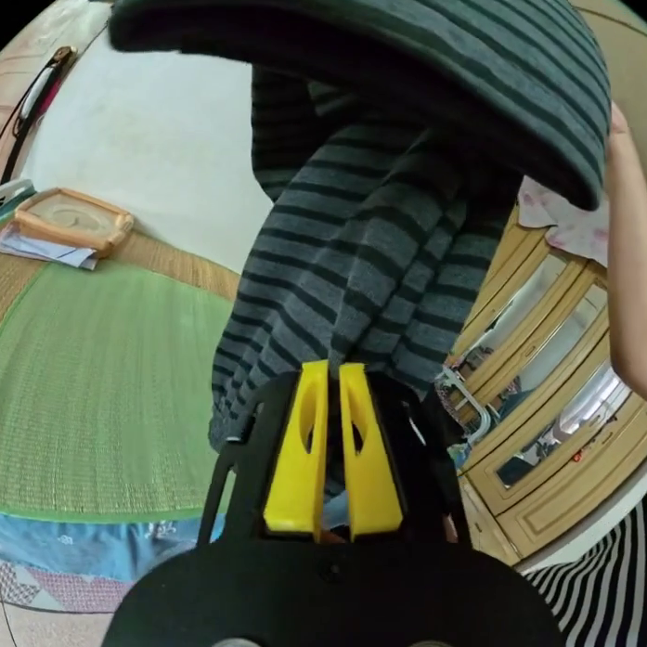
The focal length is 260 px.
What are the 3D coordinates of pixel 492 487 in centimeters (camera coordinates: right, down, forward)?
(111.4, 102.6, 124.0)

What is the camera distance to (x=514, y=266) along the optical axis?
5.102 feet

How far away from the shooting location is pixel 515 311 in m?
1.574

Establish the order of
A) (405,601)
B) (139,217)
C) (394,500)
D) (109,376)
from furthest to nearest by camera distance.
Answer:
(139,217) → (109,376) → (394,500) → (405,601)

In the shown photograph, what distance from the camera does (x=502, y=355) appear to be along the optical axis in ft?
4.809

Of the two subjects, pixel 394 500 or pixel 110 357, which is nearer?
pixel 394 500

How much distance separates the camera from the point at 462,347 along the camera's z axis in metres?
1.747

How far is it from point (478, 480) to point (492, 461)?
6.42 inches

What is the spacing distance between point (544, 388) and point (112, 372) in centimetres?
196.2

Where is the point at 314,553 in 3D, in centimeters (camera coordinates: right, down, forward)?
(-0.3, 4.9, 4.1)

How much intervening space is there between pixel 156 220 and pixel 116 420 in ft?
2.901

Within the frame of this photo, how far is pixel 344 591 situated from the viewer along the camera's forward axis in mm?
33

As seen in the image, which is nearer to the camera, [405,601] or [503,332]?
[405,601]

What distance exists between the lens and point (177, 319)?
0.670 meters

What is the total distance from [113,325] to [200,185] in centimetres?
70.1

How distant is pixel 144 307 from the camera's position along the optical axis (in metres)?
0.615

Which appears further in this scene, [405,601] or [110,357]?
[110,357]

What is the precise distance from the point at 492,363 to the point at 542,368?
0.349m

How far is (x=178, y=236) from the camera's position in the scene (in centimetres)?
100.0

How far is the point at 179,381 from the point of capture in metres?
0.512

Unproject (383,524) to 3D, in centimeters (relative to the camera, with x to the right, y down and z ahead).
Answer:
(1.5, 5.1, 5.2)

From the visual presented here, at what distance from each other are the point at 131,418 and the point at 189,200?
904 millimetres

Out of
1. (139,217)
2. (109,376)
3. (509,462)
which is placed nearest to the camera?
(109,376)
